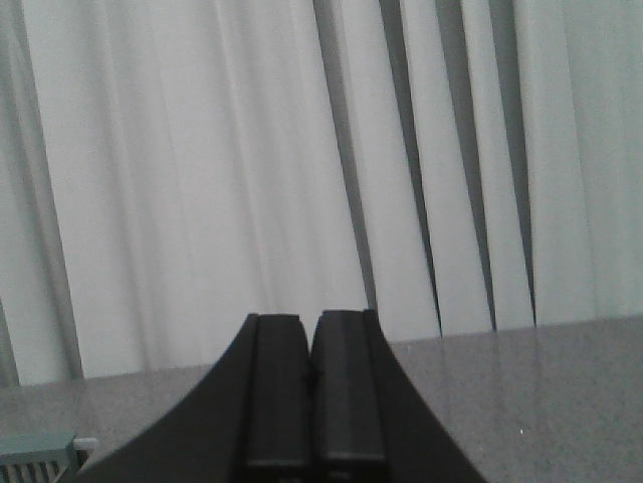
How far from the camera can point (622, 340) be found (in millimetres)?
692

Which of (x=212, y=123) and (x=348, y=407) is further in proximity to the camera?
(x=212, y=123)

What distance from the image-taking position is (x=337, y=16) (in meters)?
0.730

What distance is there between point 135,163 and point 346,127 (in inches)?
13.43

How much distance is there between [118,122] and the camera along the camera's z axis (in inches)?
30.89

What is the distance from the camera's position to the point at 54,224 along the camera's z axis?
813 millimetres

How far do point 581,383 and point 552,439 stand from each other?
12.5 cm

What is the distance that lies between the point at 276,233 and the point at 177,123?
0.231m

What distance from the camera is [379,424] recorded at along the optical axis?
0.244 feet

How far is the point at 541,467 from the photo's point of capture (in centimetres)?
47.6

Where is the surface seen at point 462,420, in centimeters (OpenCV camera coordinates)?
(17.7, 23.1, 57.2)

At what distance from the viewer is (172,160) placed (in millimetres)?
783

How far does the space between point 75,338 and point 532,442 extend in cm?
70.2

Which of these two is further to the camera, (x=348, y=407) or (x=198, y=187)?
(x=198, y=187)

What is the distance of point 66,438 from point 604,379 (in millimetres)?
682

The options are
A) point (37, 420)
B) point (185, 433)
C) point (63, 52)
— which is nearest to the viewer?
point (185, 433)

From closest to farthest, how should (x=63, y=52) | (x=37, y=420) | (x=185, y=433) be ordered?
(x=185, y=433)
(x=37, y=420)
(x=63, y=52)

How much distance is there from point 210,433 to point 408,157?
700 mm

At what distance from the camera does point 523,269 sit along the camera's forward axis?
2.459ft

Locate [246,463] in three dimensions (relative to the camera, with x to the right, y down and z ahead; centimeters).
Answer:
(-0.8, 3.3, 6.8)

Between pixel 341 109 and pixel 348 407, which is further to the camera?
pixel 341 109

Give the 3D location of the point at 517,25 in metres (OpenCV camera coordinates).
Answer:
(0.293, -0.271, 0.697)

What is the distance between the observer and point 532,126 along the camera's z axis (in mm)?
708
